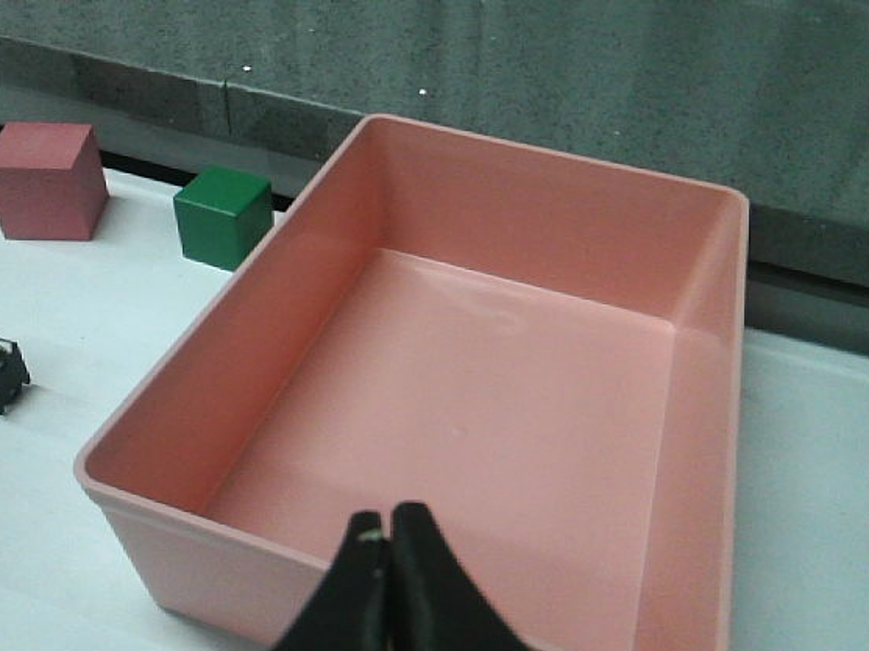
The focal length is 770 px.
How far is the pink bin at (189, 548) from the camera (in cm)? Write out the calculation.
Real size ~ 23.7 cm
Edge pixels: (180, 340), (735, 474)
Size in the image = sqrt((735 - 180)**2 + (474 - 340)**2) = 571 px
Distance = focal length * real size / size in the image = 770 * 23.7 / 571 = 32.0 cm
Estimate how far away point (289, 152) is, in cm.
55.2
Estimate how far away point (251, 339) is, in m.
0.400
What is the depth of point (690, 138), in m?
0.516
